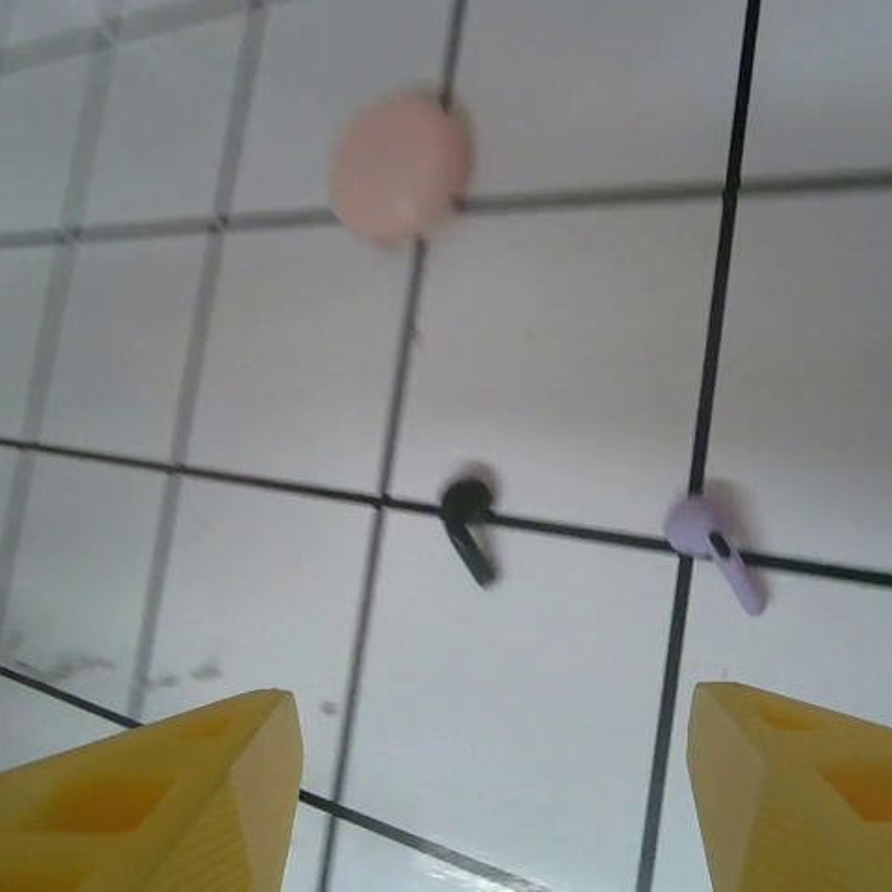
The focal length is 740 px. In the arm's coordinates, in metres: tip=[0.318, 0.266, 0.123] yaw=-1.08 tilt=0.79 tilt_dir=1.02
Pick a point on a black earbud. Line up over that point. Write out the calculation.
Black earbud: at (469, 523)
Where the gripper would land: (688, 655)
Error right in the image ~ -0.061 m
Error up in the image ~ 0.038 m
Image right, in the arm's axes = (cos(yaw), sin(yaw)) = (cos(-1.08), sin(-1.08)) = (0.471, -0.882)
Image up, in the arm's axes = (-sin(yaw), cos(yaw)) = (0.882, 0.471)
Move = error right * image right + error up * image up = -0.061 * (0.471, -0.882) + 0.038 * (0.882, 0.471) = (0.005, 0.072) m
Target = tip + move = (0.318, 0.266) + (0.005, 0.072) = (0.323, 0.338) m
Distance to move = sqrt(0.005**2 + 0.072**2) = 0.072 m
Lined up before moving (within 0.02 m)? 0.072 >= 0.02, so no
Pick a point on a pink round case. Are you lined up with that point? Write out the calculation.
Pink round case: at (400, 166)
Where the gripper would land: (688, 655)
Error right in the image ~ -0.075 m
Error up in the image ~ 0.152 m
Image right, in the arm's axes = (cos(yaw), sin(yaw)) = (cos(-1.08), sin(-1.08)) = (0.471, -0.882)
Image up, in the arm's axes = (-sin(yaw), cos(yaw)) = (0.882, 0.471)
Move = error right * image right + error up * image up = -0.075 * (0.471, -0.882) + 0.152 * (0.882, 0.471) = (0.099, 0.138) m
Target = tip + move = (0.318, 0.266) + (0.099, 0.138) = (0.417, 0.404) m
Distance to move = sqrt(0.099**2 + 0.138**2) = 0.170 m
Lined up (within 0.02 m)? 0.170 >= 0.02, so no
